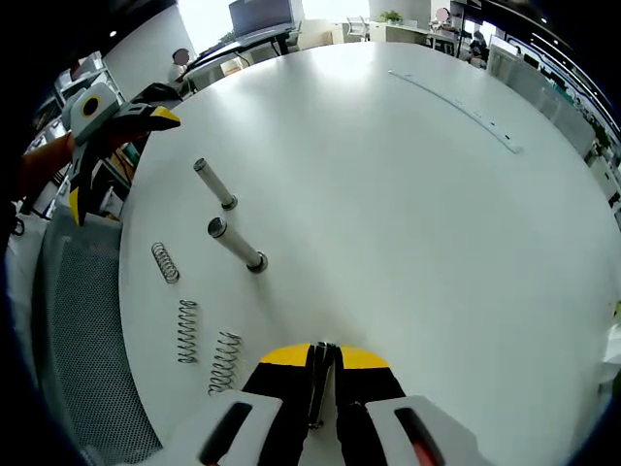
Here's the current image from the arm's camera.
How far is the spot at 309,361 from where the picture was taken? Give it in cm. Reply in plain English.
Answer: The spot at 309,361 has a depth from the camera of 8.6cm.
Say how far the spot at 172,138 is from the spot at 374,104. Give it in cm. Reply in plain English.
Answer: The estimated distance from the spot at 374,104 to the spot at 172,138 is 38.5cm.
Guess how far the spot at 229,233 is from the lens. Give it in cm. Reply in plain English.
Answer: Along the camera's viewing axis, the spot at 229,233 is 10.2cm out.
